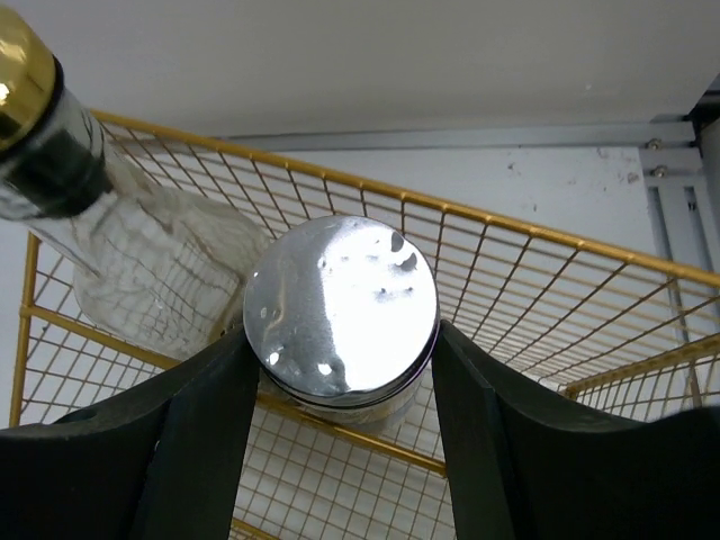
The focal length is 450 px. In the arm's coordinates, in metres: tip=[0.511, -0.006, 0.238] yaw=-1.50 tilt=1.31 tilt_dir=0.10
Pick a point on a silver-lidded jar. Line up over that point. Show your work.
Silver-lidded jar: at (340, 307)
Spot straight below the gripper: (346, 330)
Gap right in the picture ~ 0.003 m
Gap up in the picture ~ -0.003 m
Picture right, in the arm's axes = (cos(yaw), sin(yaw)) = (cos(-1.50), sin(-1.50)) = (0.071, -0.997)
Picture up, in the arm's axes = (-sin(yaw), cos(yaw)) = (0.997, 0.071)
Move = gap right * picture right + gap up * picture up = 0.003 * (0.071, -0.997) + (-0.003) * (0.997, 0.071) = (-0.003, -0.003) m
Target = tip + move = (0.511, -0.006) + (-0.003, -0.003) = (0.508, -0.009) m
Distance to move = sqrt((-0.003)**2 + (-0.003)**2) = 0.004 m
Lined up already (within 0.02 m)? 0.004 < 0.02, so yes
